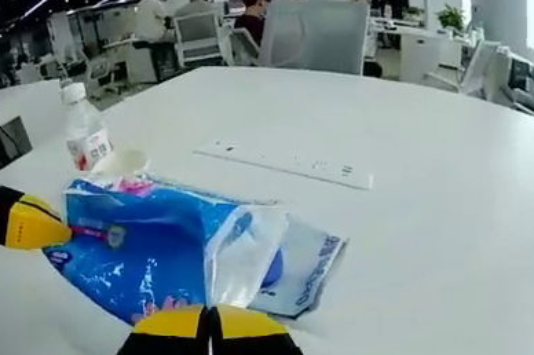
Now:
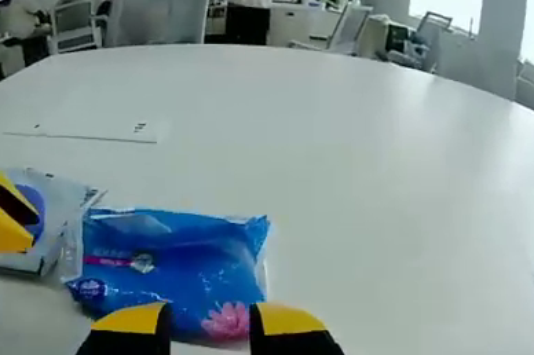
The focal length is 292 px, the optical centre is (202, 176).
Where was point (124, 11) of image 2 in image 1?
[278, 32]
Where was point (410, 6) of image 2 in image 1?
[528, 37]
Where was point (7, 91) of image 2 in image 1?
[168, 101]
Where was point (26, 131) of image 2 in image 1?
[216, 153]
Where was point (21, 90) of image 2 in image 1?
[185, 102]
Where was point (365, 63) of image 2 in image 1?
[505, 114]
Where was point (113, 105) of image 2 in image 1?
[306, 139]
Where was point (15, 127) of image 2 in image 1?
[199, 146]
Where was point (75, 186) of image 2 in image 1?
[307, 230]
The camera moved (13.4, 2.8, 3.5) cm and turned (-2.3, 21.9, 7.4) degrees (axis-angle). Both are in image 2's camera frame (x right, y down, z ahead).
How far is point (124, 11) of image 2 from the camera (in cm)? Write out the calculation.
Match in image 1: (278, 32)
Lens distortion: too large to triangulate
Depth ≈ 101.4 cm
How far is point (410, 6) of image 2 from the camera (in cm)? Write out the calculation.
Match in image 1: (528, 37)
Lens distortion: too large to triangulate
Depth ≈ 236.6 cm
